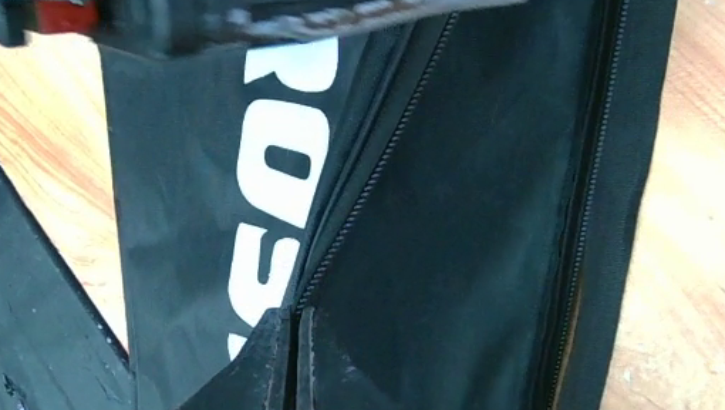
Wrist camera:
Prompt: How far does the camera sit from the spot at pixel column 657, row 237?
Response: 205 mm

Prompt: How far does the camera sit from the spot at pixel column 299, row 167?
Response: 233 mm

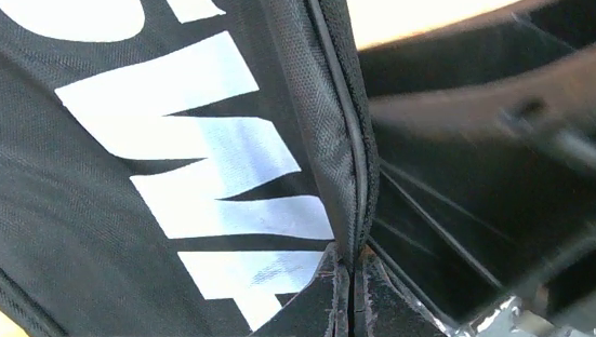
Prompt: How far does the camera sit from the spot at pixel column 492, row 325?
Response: 278 mm

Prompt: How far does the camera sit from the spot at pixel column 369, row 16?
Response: 225 mm

